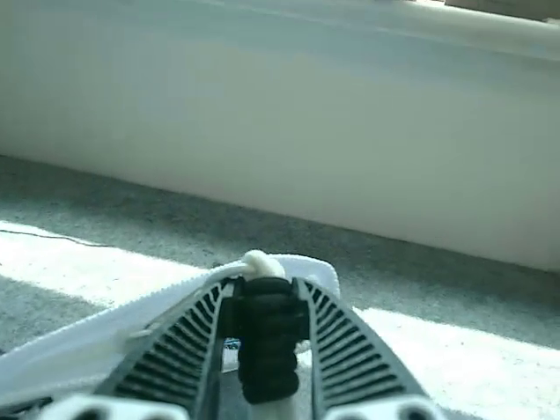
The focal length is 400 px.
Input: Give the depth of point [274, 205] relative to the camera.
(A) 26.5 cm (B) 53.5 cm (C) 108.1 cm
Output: B
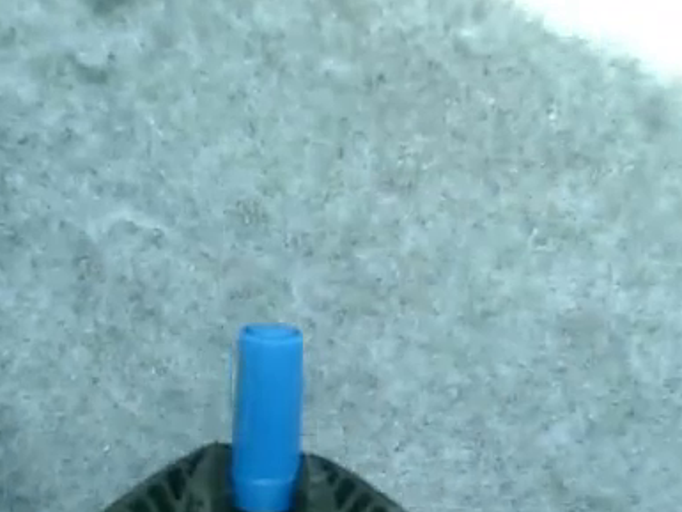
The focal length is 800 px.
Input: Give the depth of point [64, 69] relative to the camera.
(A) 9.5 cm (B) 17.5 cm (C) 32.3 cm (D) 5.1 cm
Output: B
